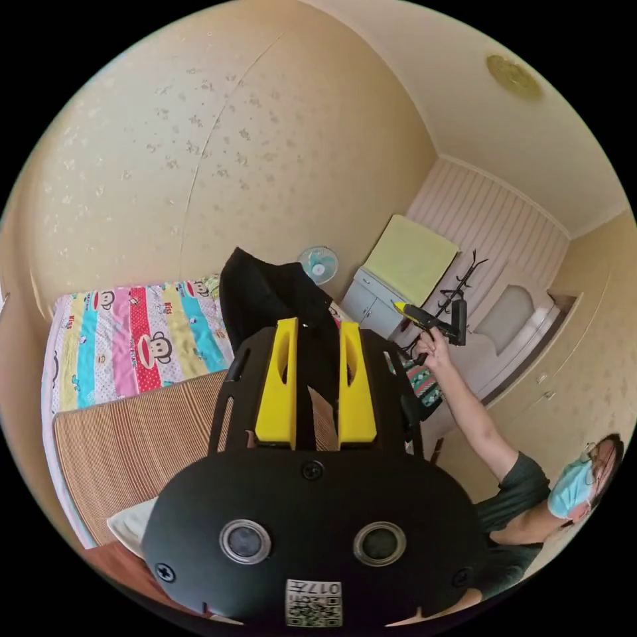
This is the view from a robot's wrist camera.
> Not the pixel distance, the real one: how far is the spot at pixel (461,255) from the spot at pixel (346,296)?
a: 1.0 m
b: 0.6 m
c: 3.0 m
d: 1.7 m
d
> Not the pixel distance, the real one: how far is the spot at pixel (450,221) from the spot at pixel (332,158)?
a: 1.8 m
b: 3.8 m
a
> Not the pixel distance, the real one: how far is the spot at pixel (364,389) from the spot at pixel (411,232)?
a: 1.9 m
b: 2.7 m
b
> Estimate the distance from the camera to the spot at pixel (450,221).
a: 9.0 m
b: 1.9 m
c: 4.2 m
b
